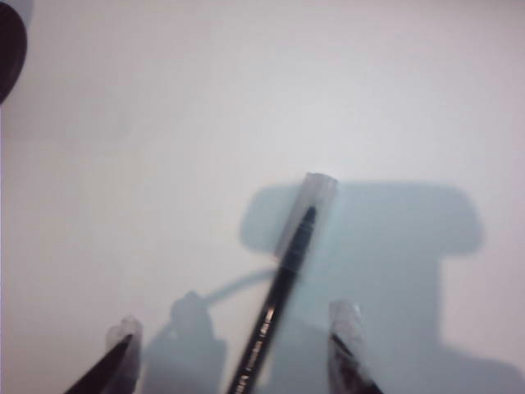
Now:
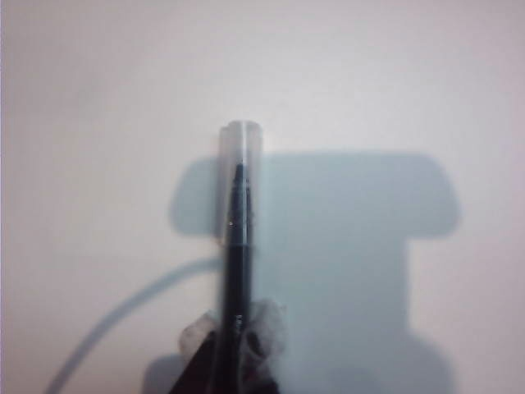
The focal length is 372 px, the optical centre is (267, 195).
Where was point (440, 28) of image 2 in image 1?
[410, 94]
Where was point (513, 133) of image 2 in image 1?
[466, 174]
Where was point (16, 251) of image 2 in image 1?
[93, 264]
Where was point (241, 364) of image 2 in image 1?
on the gripper
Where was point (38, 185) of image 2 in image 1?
[111, 215]
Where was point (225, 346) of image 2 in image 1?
on the gripper
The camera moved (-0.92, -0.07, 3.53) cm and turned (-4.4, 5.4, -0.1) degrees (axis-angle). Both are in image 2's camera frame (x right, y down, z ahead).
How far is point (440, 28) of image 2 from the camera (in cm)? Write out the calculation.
Same point in image 1: (410, 94)
Lens distortion: small
With the camera's turn undone = (410, 94) rotated by (4.4, -5.4, 0.1) degrees = (374, 67)
Disparity in x = 374 - 440 = -66 px
Pixels from centre = 374 - 267 = 107 px
Depth = (focal length * move right - pixels from centre * move ahead) / disparity = (372 * (-0.92) - 107 * 3.53) / (-66) = (-342.24 - 377.71) / (-66) = -719.95 / (-66) = 10.9 cm
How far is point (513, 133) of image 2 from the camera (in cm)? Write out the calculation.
Same point in image 1: (466, 174)
Lens distortion: small
With the camera's turn undone = (466, 174) rotated by (4.4, -5.4, 0.1) degrees = (424, 147)
Disparity in x = 424 - 513 = -89 px
Pixels from centre = 424 - 267 = 157 px
Depth = (focal length * move right - pixels from centre * move ahead) / disparity = (372 * (-0.92) - 157 * 3.53) / (-89) = (-342.24 - 554.21) / (-89) = -896.45 / (-89) = 10.1 cm
